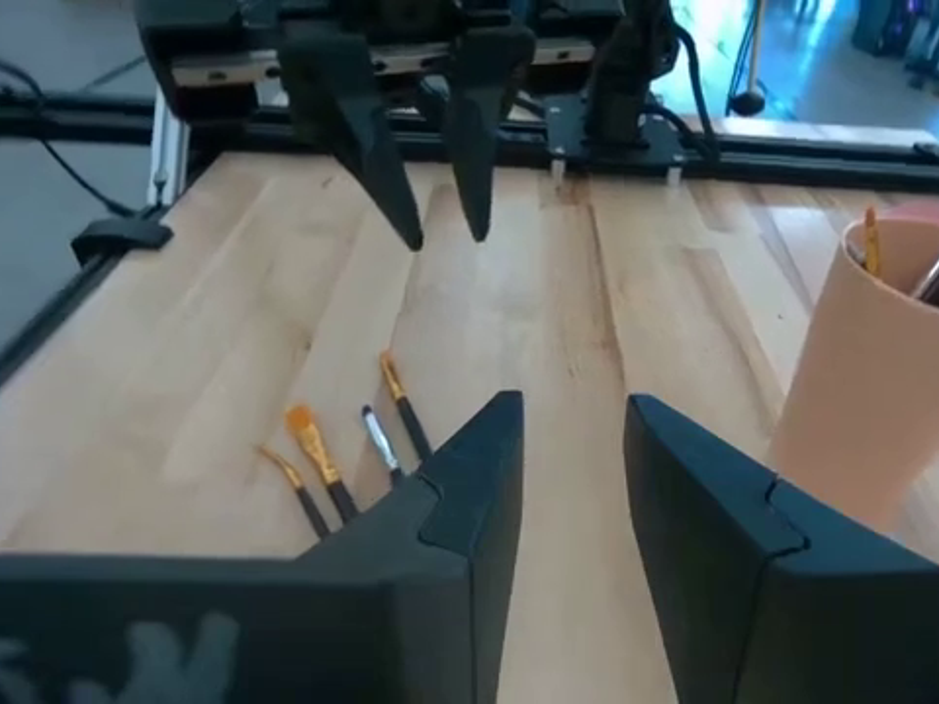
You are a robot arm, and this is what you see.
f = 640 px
The horizontal offset in the image from the tool tip to the brushes at column 323, row 454 is 4.3 inches left.
